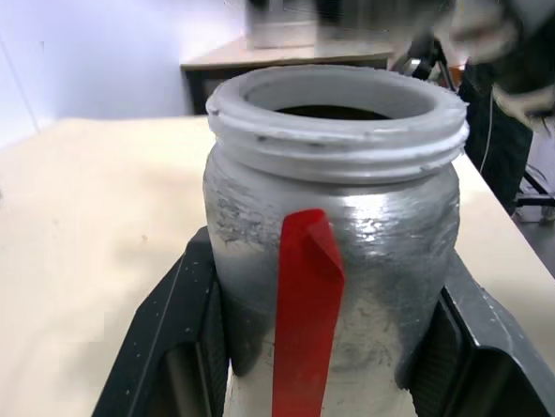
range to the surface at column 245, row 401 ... 7.7 cm.
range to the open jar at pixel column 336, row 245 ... 5.4 cm.
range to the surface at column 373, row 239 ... 5.4 cm.
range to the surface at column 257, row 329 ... 6.4 cm.
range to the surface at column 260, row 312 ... 6.2 cm.
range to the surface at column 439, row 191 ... 5.8 cm.
